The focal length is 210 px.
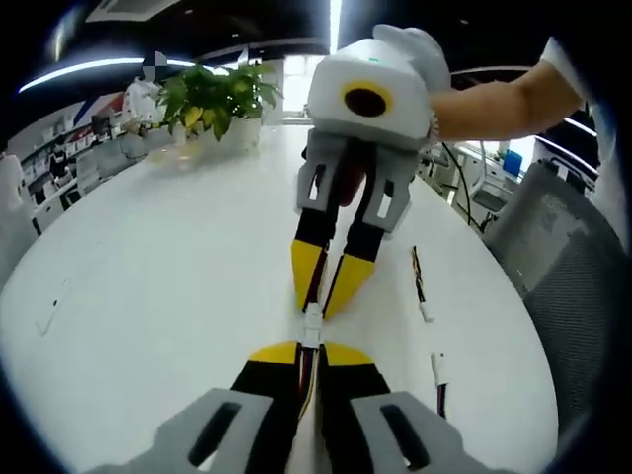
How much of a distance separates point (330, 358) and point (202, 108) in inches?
21.99

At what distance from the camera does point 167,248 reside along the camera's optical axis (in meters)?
0.201

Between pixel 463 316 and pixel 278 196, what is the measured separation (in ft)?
0.950

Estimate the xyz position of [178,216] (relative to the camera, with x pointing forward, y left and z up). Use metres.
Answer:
(0.259, 0.200, 0.042)

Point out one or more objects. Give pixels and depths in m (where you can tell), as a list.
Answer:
- windows (291, 84)
- plant (212, 95): 0.386 m

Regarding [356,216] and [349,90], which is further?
[356,216]

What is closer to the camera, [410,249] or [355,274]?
[355,274]

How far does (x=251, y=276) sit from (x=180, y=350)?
0.089 metres

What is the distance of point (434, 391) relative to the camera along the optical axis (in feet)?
0.311

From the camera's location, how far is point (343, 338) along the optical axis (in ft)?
0.437

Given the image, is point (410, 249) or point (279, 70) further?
point (279, 70)

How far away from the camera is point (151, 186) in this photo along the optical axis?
1.264 ft

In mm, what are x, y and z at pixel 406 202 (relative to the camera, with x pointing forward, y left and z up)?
(127, -61, 28)

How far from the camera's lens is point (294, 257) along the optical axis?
0.135 metres

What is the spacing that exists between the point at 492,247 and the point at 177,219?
471 millimetres

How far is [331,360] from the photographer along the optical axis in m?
0.081

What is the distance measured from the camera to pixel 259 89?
0.463 meters

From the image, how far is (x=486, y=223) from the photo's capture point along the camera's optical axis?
1.604 meters
